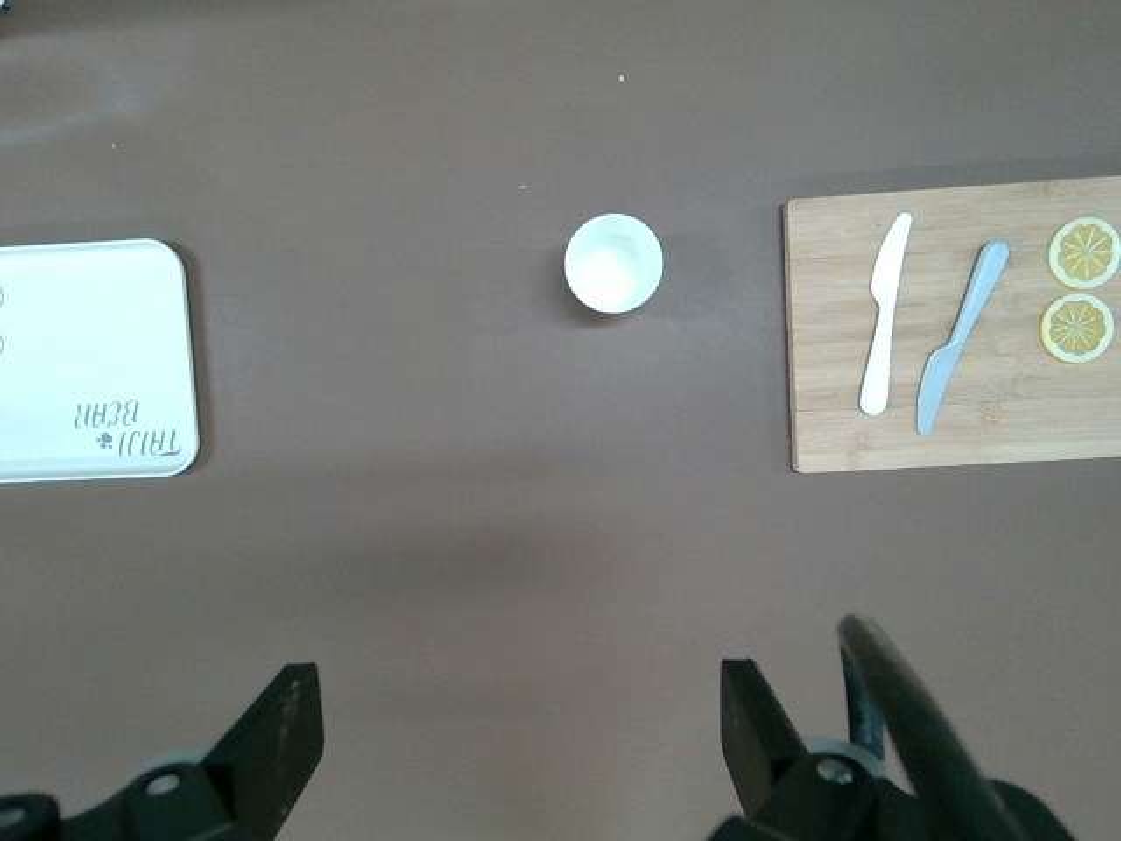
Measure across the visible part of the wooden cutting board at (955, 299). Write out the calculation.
Actual size ~ 23.8 cm
Opposite edges: (950, 187), (964, 464)
Apparent size = sqrt((964 - 950)**2 + (464 - 187)**2) = 277 px
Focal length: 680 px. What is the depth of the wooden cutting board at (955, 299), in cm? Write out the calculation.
Distance from the camera = focal length * actual size / apparent size = 680 * 23.8 / 277 = 58.4 cm
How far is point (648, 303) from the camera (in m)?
0.607
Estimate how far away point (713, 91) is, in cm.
59.0
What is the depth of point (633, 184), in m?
0.600
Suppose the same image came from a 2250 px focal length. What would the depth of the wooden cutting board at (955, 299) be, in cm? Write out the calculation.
Distance from the camera = focal length * actual size / apparent size = 2250 * 23.8 / 277 = 193.3 cm
